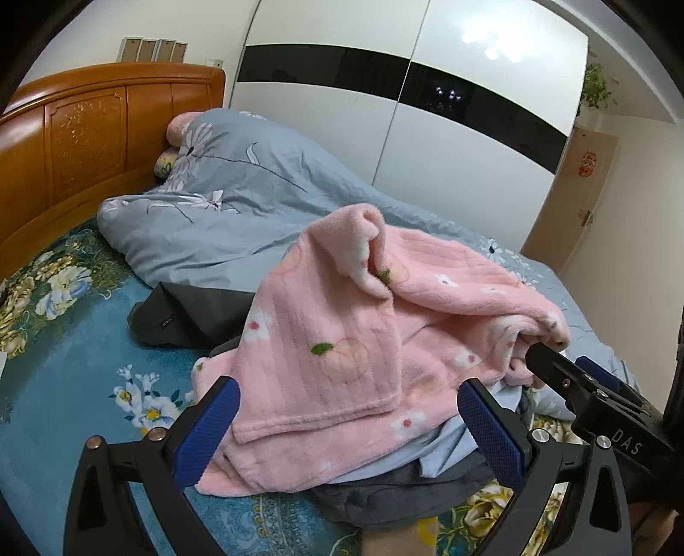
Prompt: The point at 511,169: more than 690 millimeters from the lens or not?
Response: yes

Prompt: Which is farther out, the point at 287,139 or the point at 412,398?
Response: the point at 287,139

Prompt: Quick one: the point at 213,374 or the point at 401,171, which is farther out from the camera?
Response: the point at 401,171

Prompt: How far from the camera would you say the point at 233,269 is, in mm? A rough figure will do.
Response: about 510 millimeters

